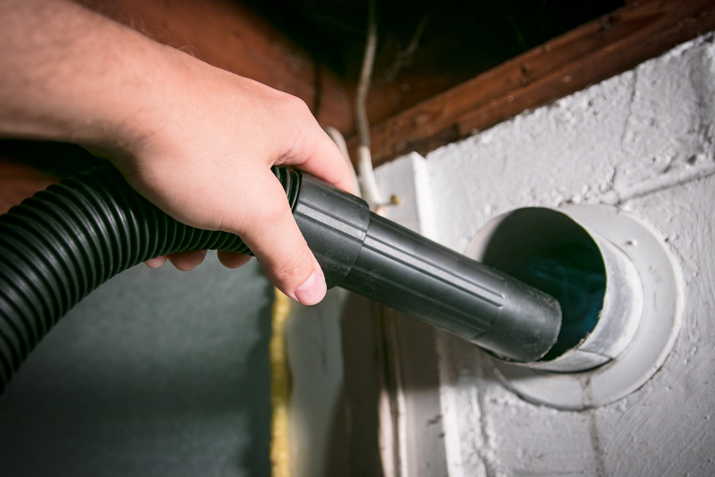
* **the point at (631,82) observed depth:** 31.2cm
* **the point at (425,304) depth:** 24.4cm
* **Euclidean the black plastic vacuum nozzle at (422,275)–the point at (631,82):** 20.8cm
* **the point at (700,234) or the black plastic vacuum nozzle at (422,275) farther away:** the point at (700,234)
* **measured depth of the point at (86,36):** 15.5cm
